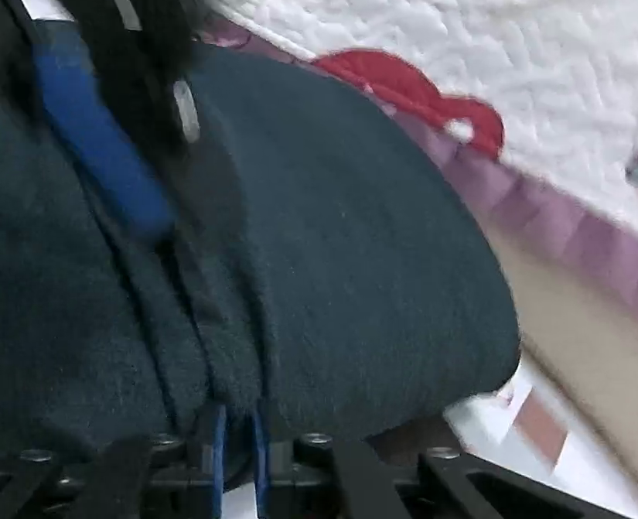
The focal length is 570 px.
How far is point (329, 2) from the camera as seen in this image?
1.657 ft

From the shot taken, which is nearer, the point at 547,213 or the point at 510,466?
the point at 510,466

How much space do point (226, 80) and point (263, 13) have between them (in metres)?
0.279

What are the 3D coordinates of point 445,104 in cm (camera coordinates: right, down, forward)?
(10.7, -12.8, 45.8)

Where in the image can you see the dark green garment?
[319, 243]

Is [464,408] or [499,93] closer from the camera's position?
[464,408]

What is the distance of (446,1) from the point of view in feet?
1.462

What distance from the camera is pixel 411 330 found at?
232 mm

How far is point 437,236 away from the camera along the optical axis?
286 millimetres

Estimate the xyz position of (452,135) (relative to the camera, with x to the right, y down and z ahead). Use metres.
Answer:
(0.111, -0.101, 0.456)

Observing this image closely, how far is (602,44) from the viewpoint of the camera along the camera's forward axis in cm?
38.4

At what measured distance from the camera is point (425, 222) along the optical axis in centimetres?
28.7

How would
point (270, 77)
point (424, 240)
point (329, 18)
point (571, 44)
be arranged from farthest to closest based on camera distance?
point (329, 18) → point (571, 44) → point (270, 77) → point (424, 240)

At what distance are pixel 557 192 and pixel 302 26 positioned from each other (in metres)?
0.280

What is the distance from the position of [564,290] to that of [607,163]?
104 mm

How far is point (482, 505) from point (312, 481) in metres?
0.031

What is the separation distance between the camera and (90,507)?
2.63 inches

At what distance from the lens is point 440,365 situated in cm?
24.4
